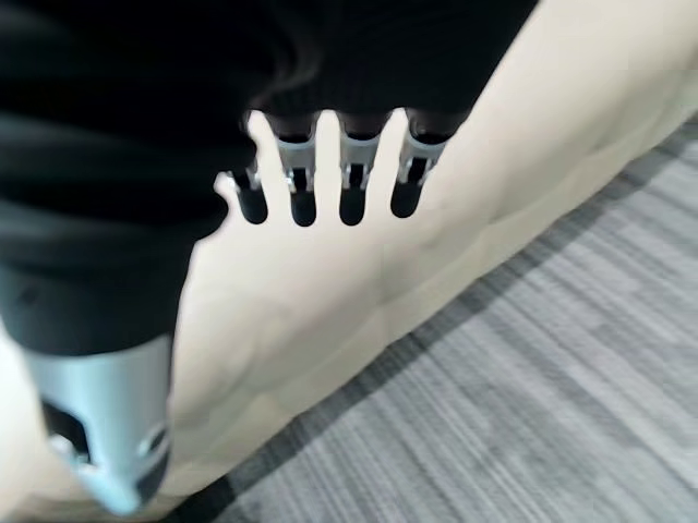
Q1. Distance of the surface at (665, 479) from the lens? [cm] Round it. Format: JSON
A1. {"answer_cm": 48}

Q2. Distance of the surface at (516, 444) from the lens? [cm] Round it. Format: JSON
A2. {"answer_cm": 53}

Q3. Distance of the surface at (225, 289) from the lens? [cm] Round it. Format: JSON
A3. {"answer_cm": 29}

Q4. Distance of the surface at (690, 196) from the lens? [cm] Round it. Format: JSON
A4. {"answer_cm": 67}

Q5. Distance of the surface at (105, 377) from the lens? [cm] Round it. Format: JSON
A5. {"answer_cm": 6}

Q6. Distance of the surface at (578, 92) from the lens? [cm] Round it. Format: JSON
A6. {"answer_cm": 36}

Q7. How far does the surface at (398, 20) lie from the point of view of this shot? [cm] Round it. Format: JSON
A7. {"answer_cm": 6}

